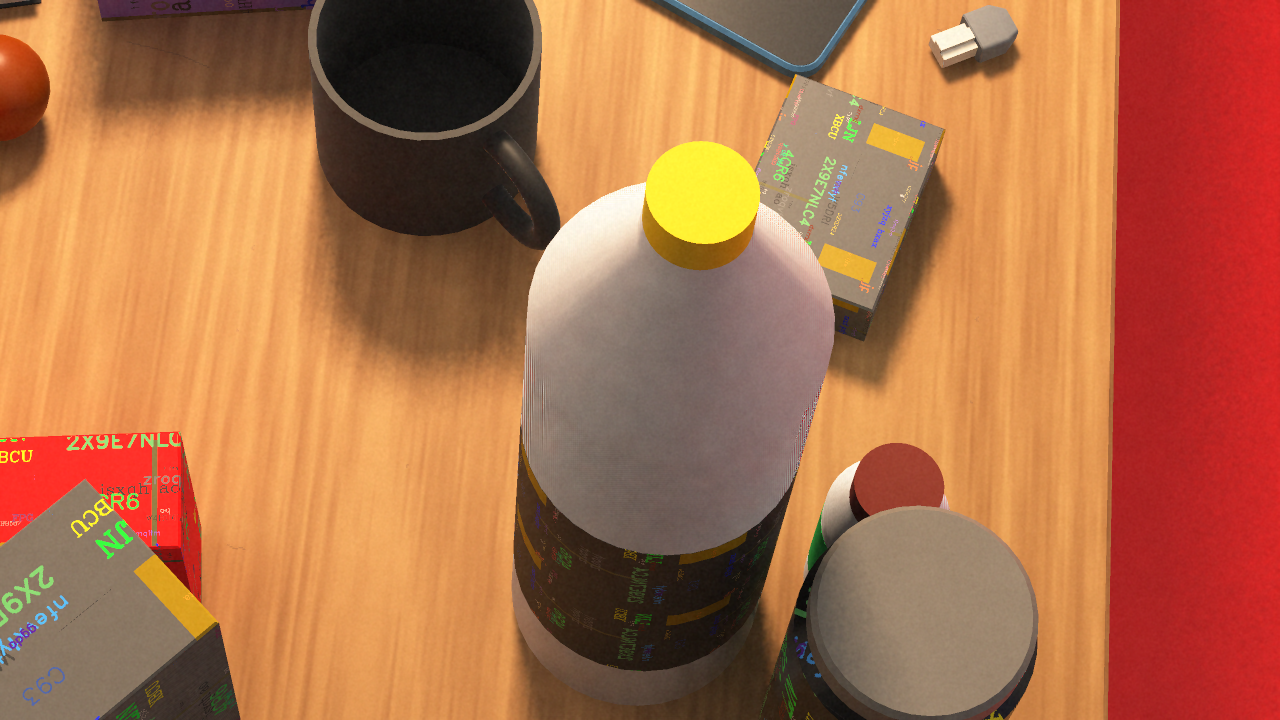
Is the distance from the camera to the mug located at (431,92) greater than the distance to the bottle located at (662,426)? yep
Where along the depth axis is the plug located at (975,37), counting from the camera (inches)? 44.9 inches
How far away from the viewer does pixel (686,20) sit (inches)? 45.2 inches
